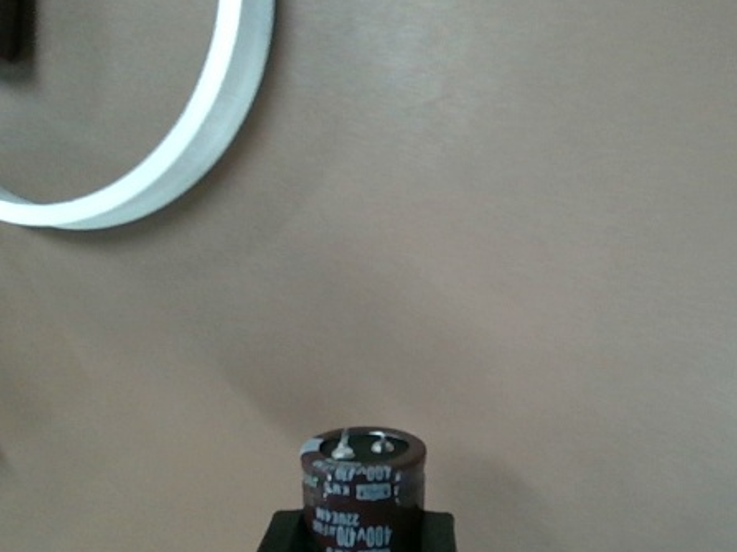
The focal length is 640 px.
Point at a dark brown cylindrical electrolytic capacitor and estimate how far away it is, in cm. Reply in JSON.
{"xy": [365, 472], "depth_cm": 14.2}
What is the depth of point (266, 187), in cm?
22.8
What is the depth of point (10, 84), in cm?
24.7
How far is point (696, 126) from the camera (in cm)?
19.4
